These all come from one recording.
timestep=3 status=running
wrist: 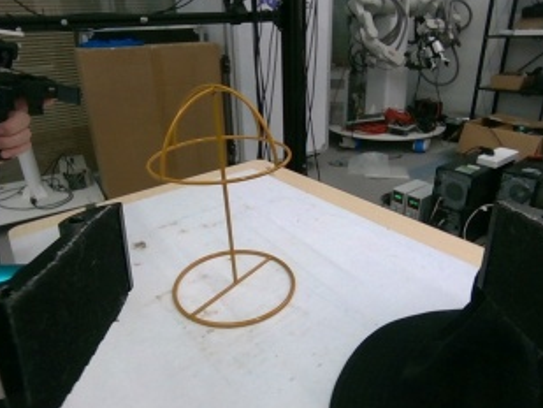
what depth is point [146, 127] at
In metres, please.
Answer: 2.08 m
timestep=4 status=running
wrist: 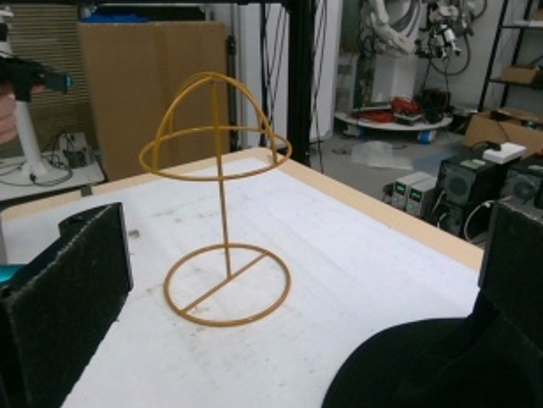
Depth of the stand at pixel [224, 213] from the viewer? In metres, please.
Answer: 0.44 m
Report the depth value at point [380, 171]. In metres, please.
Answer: 2.52 m
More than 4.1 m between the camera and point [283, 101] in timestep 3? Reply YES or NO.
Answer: NO
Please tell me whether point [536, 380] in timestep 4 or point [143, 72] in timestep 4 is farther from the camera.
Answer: point [143, 72] in timestep 4
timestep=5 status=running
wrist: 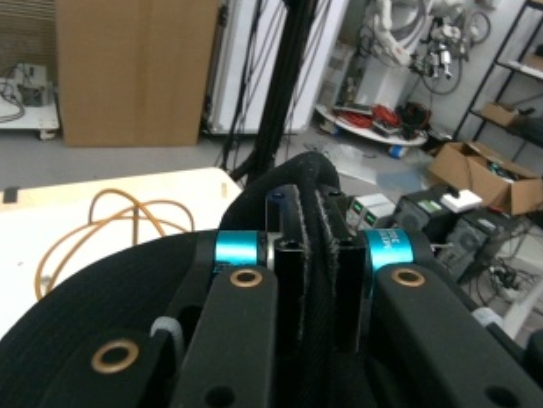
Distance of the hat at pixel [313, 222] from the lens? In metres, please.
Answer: 0.10 m
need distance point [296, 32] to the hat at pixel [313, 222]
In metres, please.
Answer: 1.49 m
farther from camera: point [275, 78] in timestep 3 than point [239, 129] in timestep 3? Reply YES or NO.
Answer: NO
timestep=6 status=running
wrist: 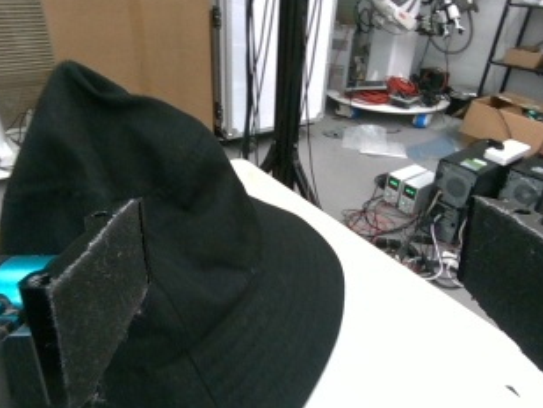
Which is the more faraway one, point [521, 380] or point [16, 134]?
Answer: point [16, 134]
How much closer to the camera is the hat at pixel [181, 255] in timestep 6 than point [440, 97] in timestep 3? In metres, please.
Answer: 3.29 m
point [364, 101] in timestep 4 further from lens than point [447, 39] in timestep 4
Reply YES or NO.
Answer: YES
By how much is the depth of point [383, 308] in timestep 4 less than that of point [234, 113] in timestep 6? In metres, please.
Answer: 1.76 m
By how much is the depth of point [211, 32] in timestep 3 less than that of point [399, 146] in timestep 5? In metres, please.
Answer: 0.73 m
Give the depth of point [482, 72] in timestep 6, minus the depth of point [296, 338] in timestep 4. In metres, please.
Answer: 2.64 m
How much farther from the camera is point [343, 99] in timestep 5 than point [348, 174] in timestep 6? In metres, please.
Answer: 1.04 m
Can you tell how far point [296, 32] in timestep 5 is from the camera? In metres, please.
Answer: 1.43 m
